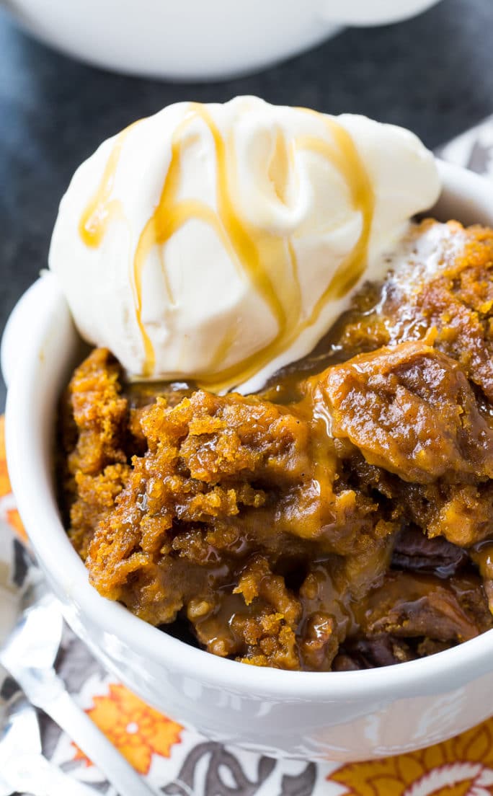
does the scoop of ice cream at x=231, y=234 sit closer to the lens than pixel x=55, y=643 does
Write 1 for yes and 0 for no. 1
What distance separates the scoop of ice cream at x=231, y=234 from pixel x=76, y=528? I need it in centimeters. Approximately 5.3 cm.
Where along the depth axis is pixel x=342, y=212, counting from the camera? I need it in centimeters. Around 22.2 cm.
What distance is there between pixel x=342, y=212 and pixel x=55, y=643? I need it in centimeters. It's about 9.5 cm.
